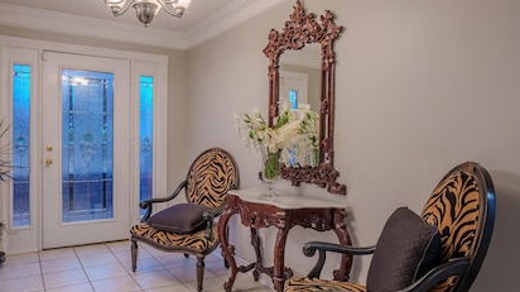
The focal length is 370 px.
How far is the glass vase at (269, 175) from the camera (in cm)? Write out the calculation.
Opposite edges: (272, 150), (269, 196)
Physical span ≈ 34.6 cm
Apparent span = √((272 - 269)² + (196 - 150)²) = 46 px
Depth = focal length · physical span / apparent span = 370 · 34.6 / 46 = 278.3 cm
